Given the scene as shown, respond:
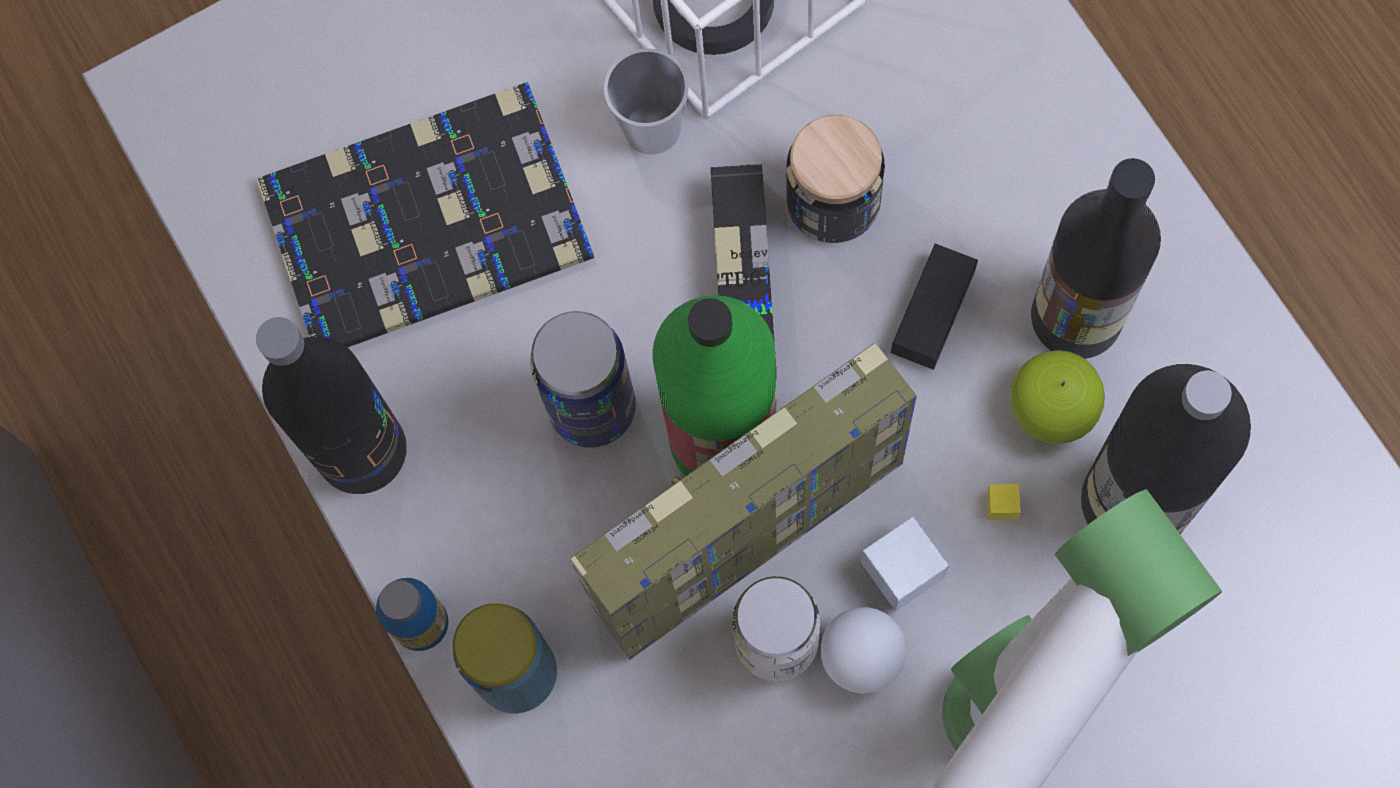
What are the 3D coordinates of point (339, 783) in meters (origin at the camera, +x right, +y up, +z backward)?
(-0.403, -0.435, -2.393)

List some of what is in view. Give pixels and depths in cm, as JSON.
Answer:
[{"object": "block", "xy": [904, 563], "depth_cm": 166.9}, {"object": "book", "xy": [424, 218], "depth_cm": 180.5}]

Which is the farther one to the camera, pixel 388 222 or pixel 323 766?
pixel 323 766

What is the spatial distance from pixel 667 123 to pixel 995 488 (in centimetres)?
39.8

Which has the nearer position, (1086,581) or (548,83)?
(1086,581)

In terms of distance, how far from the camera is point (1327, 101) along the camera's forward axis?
2.576 m

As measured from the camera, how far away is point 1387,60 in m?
2.588

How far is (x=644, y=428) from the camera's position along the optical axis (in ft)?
5.769

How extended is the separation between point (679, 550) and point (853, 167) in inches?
14.63

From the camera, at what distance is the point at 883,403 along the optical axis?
5.081 ft

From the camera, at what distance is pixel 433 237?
1.800m

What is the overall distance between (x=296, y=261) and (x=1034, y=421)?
24.69 inches

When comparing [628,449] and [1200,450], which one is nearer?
[1200,450]

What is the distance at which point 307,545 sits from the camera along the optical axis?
2.472 m

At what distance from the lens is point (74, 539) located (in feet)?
8.093

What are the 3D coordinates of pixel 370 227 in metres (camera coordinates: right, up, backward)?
(-0.278, 0.140, -1.805)

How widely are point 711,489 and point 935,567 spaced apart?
229 mm

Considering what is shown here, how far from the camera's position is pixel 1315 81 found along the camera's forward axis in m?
2.584
